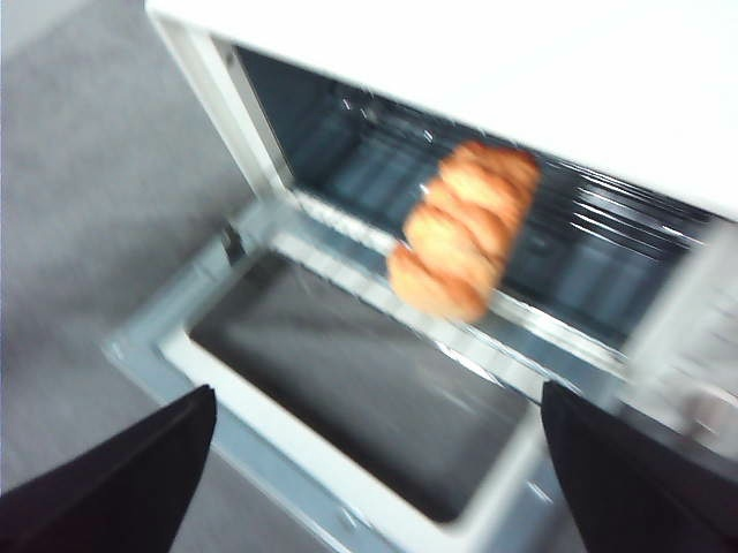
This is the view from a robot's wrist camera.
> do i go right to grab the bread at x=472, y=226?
yes
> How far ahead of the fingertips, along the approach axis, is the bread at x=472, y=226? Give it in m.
0.159
